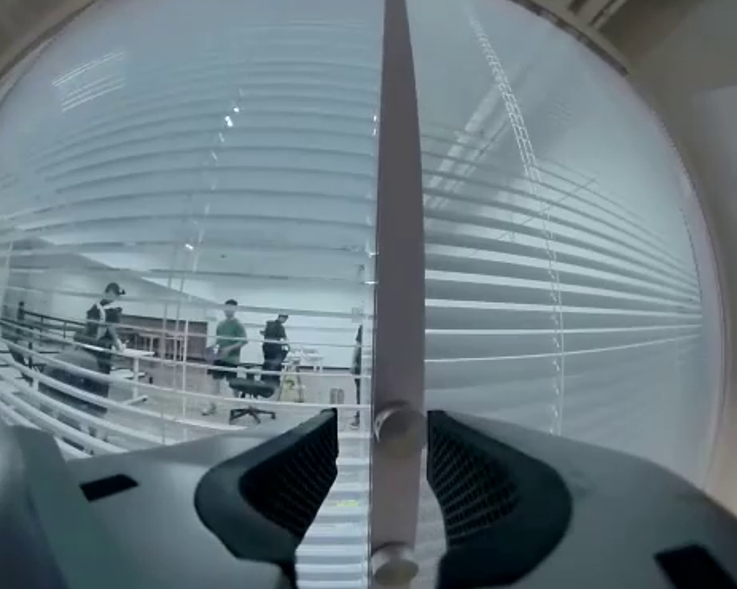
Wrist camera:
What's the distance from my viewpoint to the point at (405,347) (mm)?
The range from the camera to the point at (405,347) is 115mm.

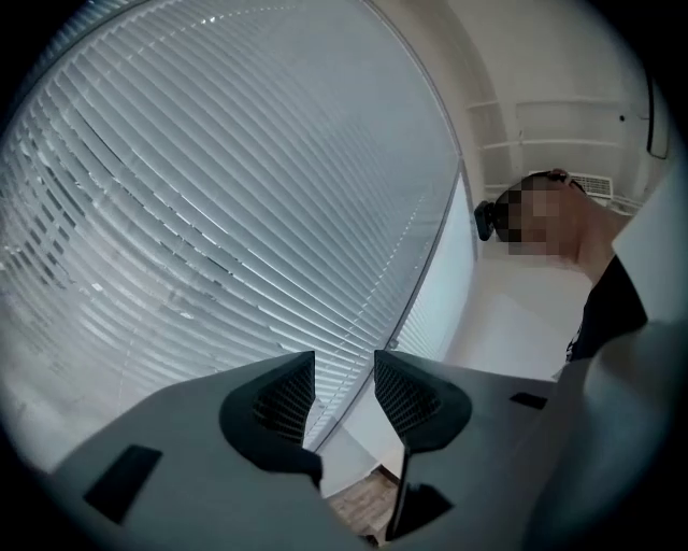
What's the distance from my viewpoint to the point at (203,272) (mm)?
The range from the camera to the point at (203,272) is 192mm.

